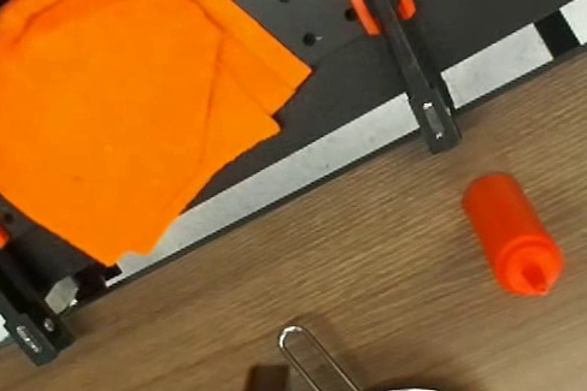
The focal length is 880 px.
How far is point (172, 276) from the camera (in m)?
0.54
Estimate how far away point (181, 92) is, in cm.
45.9
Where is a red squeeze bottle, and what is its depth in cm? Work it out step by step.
Location: (524, 258)
Opposite edges: (484, 250), (540, 222)
Size in pixels = √((540 - 484)² + (250 - 222)²) = 63 px
Actual size ≈ 3.2 cm
Depth = focal length · actual size / size in pixels = 880 · 3.2 / 63 = 44.7 cm
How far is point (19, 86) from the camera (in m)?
0.45
